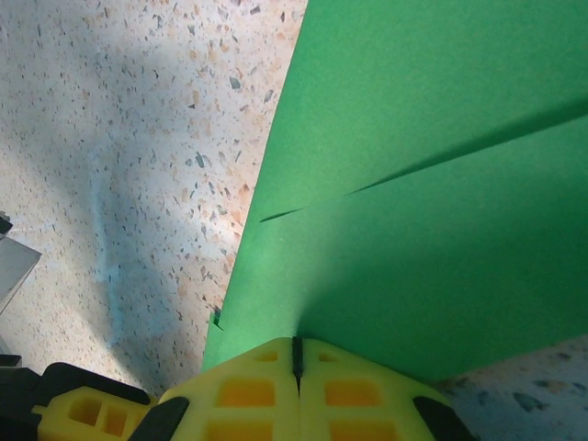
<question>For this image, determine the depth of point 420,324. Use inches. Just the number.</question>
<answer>2.8</answer>
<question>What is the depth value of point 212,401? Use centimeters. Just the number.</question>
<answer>6.3</answer>
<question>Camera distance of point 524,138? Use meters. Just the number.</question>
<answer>0.054</answer>
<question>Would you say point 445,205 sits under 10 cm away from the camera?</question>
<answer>Yes</answer>
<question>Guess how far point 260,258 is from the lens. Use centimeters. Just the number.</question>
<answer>9.6</answer>
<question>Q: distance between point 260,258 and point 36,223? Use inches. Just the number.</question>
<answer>8.3</answer>
